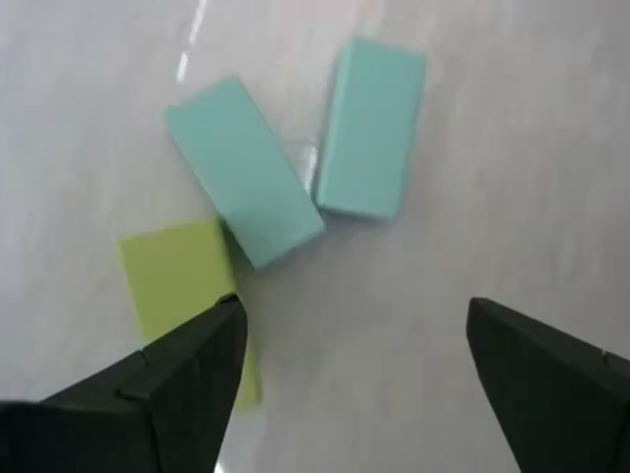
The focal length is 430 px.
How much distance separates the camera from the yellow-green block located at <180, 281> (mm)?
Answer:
128 mm
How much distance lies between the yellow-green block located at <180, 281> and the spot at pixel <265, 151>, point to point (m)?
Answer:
0.050 m
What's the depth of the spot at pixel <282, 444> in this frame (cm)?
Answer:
16.5 cm
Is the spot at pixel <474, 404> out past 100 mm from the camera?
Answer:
yes
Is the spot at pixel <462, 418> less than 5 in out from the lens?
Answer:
no
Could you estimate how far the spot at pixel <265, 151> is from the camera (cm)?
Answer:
14.1 cm
